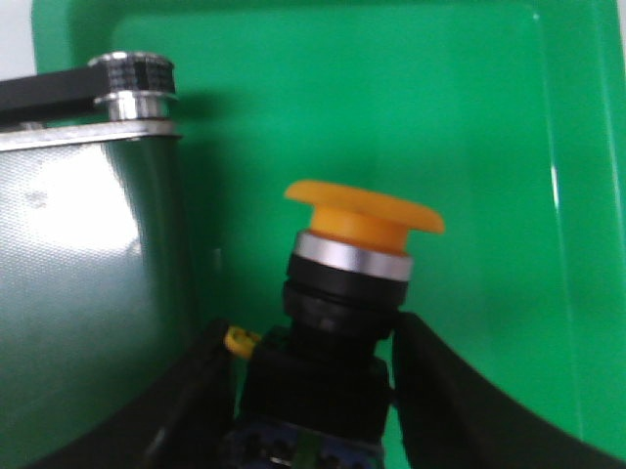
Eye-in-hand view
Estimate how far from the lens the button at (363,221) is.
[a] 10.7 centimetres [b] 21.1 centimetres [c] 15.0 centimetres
a
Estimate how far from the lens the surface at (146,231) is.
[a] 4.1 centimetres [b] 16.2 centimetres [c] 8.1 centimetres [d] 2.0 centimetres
b
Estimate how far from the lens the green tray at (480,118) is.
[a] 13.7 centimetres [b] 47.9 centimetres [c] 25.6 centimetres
c
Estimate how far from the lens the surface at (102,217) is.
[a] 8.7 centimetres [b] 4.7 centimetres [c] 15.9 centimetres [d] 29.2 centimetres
c
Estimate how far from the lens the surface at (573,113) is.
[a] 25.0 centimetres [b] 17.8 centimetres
a
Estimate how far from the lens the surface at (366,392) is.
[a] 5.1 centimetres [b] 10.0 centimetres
b
